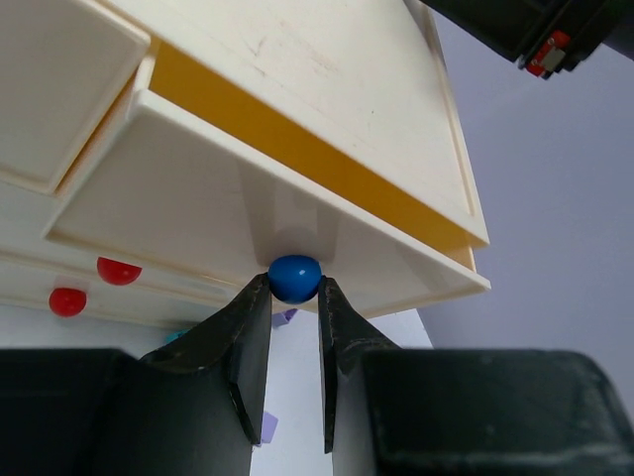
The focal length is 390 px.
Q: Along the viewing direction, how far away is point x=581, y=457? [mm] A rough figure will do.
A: 28 millimeters
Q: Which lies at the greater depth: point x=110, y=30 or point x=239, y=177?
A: Point x=239, y=177
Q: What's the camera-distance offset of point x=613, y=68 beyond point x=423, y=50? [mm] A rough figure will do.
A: 228 millimeters
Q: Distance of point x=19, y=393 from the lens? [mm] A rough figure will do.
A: 31 millimeters
